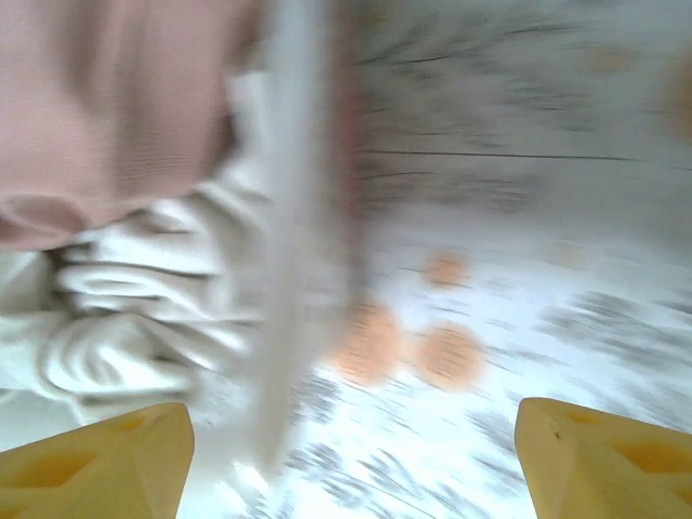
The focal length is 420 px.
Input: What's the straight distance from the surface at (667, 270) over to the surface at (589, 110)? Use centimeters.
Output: 6.6cm.
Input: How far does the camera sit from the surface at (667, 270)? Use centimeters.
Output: 14.6cm.
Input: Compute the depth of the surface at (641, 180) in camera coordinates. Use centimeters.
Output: 15.1cm.
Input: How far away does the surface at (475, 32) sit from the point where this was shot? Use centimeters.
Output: 18.5cm.
